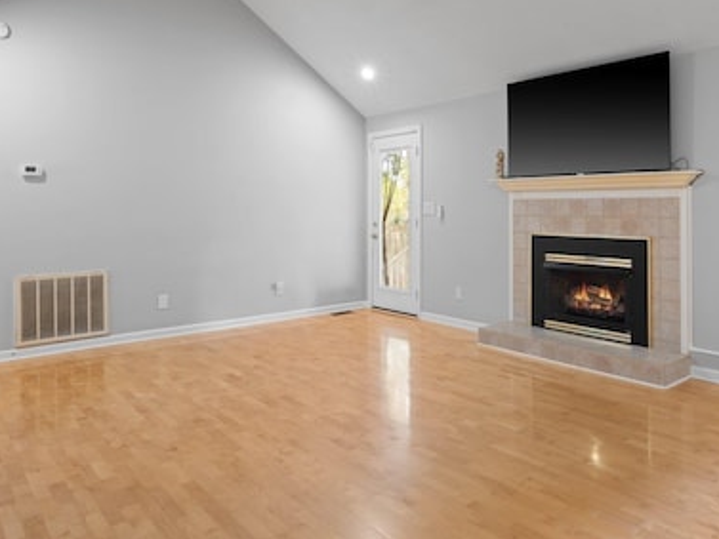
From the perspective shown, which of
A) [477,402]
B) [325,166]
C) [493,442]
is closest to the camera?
[493,442]

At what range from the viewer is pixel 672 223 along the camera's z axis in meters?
4.53

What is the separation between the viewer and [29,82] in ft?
17.5

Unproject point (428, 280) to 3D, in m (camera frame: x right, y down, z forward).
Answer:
(0.81, 0.12, 6.85)

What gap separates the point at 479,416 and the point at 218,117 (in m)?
4.30

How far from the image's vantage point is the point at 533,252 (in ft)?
18.5

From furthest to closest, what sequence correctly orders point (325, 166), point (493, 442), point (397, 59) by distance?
point (325, 166)
point (397, 59)
point (493, 442)

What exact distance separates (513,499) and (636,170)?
10.0 feet

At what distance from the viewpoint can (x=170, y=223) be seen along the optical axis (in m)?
6.18

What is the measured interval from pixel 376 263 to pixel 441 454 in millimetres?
4449

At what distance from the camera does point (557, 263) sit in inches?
212

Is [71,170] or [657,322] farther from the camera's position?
[71,170]

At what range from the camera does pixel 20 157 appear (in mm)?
5351

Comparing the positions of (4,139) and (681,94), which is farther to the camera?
(4,139)

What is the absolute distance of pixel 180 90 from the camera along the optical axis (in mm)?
6105

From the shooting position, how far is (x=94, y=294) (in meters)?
5.81

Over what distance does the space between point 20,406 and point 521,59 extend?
15.8 ft

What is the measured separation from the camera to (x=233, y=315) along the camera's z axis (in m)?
6.63

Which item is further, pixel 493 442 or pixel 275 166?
pixel 275 166

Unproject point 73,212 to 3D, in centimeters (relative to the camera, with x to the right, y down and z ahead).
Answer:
(-261, -55, 564)

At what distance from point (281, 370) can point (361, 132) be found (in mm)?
3700

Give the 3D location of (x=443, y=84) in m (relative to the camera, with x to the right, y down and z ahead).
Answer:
(0.91, -2.00, 6.14)

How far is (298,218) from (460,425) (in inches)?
157
